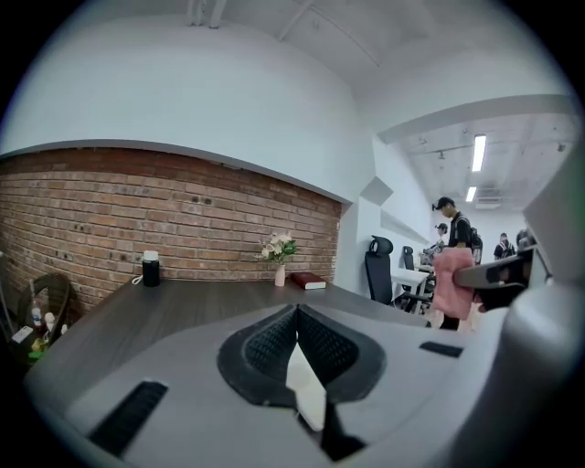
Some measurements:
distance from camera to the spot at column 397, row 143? 200.5 centimeters
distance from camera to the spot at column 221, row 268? 73.0 centimeters
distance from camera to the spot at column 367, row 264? 95.9 centimeters
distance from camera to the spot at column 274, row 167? 74.2 centimeters
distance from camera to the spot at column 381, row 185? 105.6 centimeters
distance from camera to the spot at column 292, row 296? 66.5 centimeters
